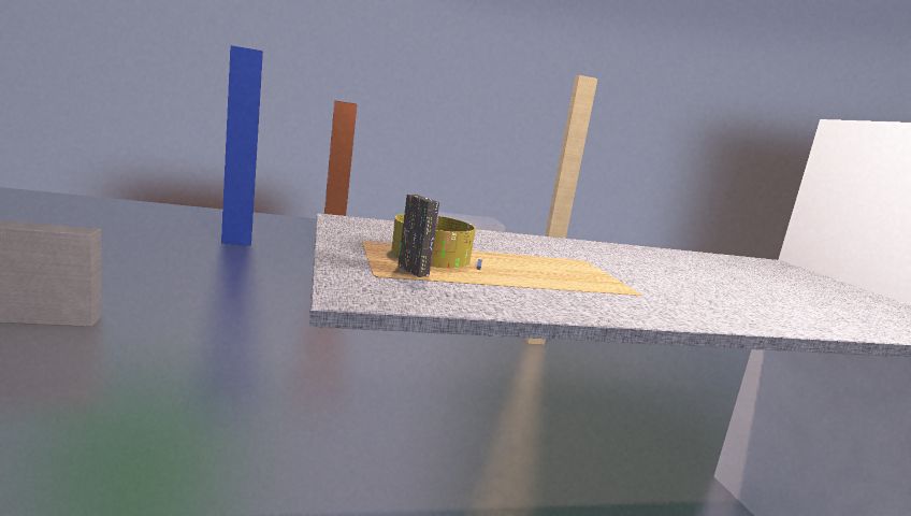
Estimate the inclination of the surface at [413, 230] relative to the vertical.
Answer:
0°
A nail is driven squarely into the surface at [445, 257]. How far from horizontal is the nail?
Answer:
1°
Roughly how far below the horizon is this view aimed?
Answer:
14°
